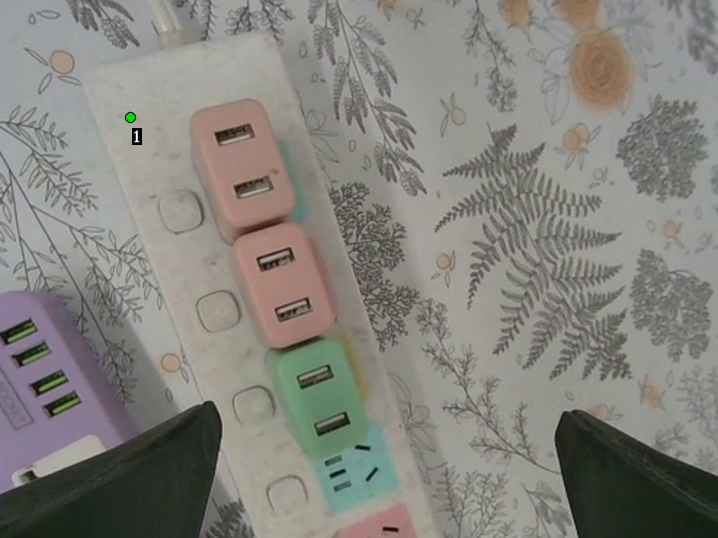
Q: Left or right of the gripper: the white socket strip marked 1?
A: For the white socket strip marked 1, it's left.
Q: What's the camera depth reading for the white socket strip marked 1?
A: About 21.8 centimeters from the camera.
